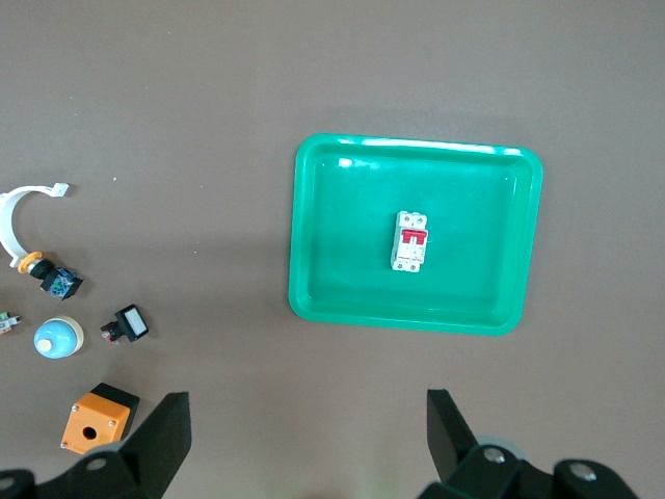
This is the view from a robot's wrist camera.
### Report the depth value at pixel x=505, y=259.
approximately 0.571 metres

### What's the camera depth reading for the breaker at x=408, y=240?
approximately 0.519 metres

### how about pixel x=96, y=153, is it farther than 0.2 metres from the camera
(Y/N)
Y

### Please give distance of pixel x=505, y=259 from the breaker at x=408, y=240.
approximately 0.159 metres

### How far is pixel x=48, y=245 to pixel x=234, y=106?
approximately 0.362 metres

